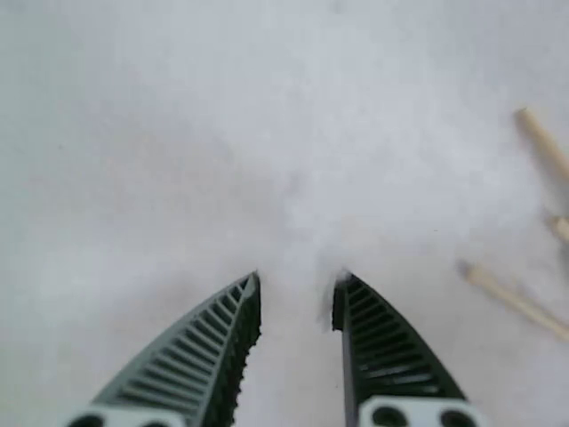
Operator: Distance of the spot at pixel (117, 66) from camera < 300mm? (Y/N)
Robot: Y
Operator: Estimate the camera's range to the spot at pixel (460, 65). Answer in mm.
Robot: The camera is 147mm from the spot at pixel (460, 65).
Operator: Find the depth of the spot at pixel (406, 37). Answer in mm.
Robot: Depth: 145mm.
